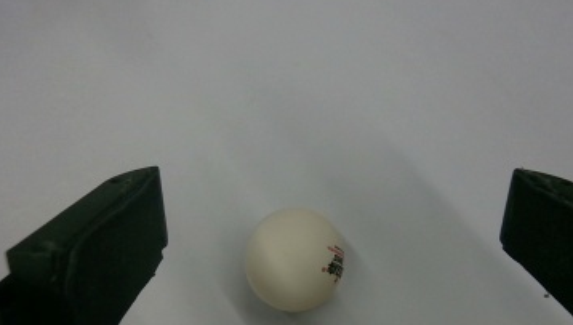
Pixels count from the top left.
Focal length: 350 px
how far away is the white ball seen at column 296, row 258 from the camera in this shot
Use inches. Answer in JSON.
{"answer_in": 4.9}
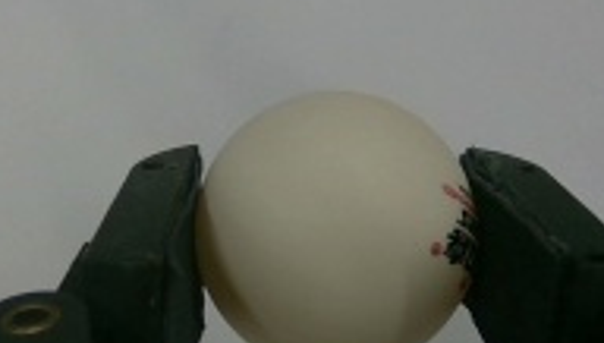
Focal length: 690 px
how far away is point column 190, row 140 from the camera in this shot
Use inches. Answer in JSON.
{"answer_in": 7.5}
